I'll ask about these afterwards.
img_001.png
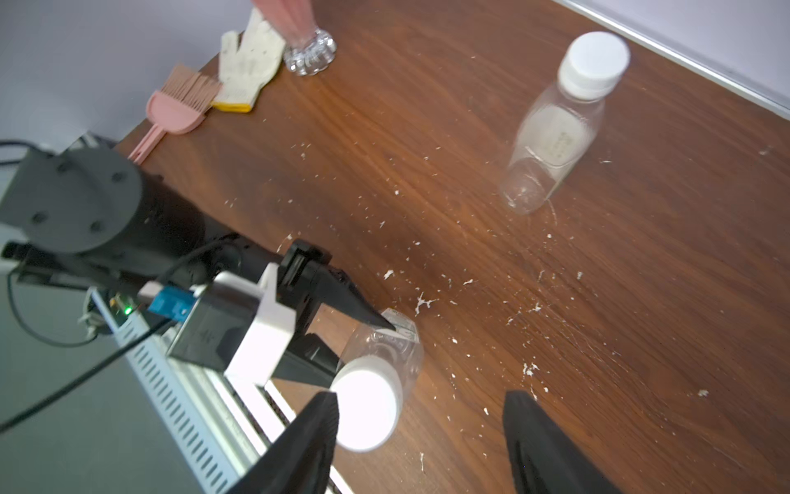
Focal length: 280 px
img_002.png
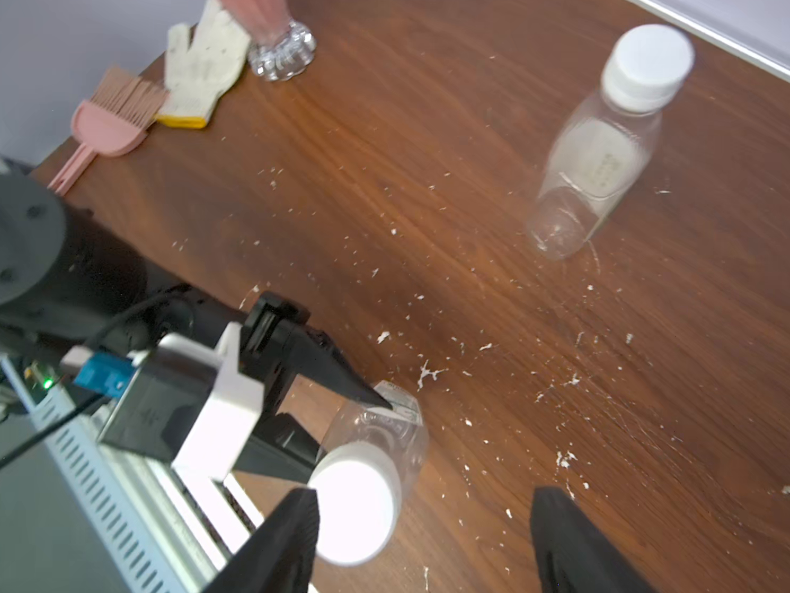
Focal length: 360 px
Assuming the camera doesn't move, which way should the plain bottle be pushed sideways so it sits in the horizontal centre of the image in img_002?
left
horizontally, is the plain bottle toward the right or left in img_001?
right
